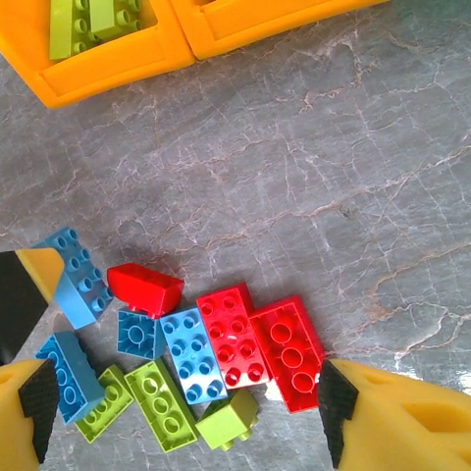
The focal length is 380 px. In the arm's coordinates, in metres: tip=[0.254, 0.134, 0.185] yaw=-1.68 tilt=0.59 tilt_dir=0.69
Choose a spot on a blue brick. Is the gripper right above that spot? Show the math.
Blue brick: pixel (184, 329)
Spot straight below the gripper: (300, 273)
Gap right in the picture ≈ -0.073 m
Gap up in the picture ≈ -0.040 m
Picture right, in the arm's axes = (cos(yaw), sin(yaw)) = (cos(-1.68), sin(-1.68)) = (-0.109, -0.994)
Picture up, in the arm's axes = (-sin(yaw), cos(yaw)) = (0.994, -0.109)
Move = gap right * picture right + gap up * picture up = -0.073 * (-0.109, -0.994) + (-0.040) * (0.994, -0.109) = (-0.032, 0.077) m
Target = tip + move = (0.254, 0.134) + (-0.032, 0.077) = (0.222, 0.211) m
Length of the move = sqrt((-0.032)^2 + 0.077^2) = 0.083 m
Lined up (within 0.02 m)? 0.083 >= 0.02, so no
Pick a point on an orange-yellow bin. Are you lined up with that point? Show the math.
Orange-yellow bin: pixel (15, 25)
Spot straight below the gripper: (300, 273)
Gap right in the picture ≈ -0.175 m
Gap up in the picture ≈ 0.164 m
Picture right, in the arm's axes = (cos(yaw), sin(yaw)) = (cos(-1.68), sin(-1.68)) = (-0.109, -0.994)
Picture up, in the arm's axes = (-sin(yaw), cos(yaw)) = (0.994, -0.109)
Move = gap right * picture right + gap up * picture up = -0.175 * (-0.109, -0.994) + 0.164 * (0.994, -0.109) = (0.182, 0.156) m
Target = tip + move = (0.254, 0.134) + (0.182, 0.156) = (0.436, 0.290) m
Length of the move = sqrt(0.182^2 + 0.156^2) = 0.240 m
Lined up (within 0.02 m)? 0.240 >= 0.02, so no
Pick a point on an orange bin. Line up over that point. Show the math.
Orange bin: pixel (217, 26)
Spot straight below the gripper: (300, 273)
Gap right in the picture ≈ -0.041 m
Gap up in the picture ≈ 0.145 m
Picture right, in the arm's axes = (cos(yaw), sin(yaw)) = (cos(-1.68), sin(-1.68)) = (-0.109, -0.994)
Picture up, in the arm's axes = (-sin(yaw), cos(yaw)) = (0.994, -0.109)
Move = gap right * picture right + gap up * picture up = -0.041 * (-0.109, -0.994) + 0.145 * (0.994, -0.109) = (0.149, 0.025) m
Target = tip + move = (0.254, 0.134) + (0.149, 0.025) = (0.403, 0.159) m
Length of the move = sqrt(0.149^2 + 0.025^2) = 0.151 m
Lined up to begin with (within 0.02 m)? 0.151 >= 0.02, so no
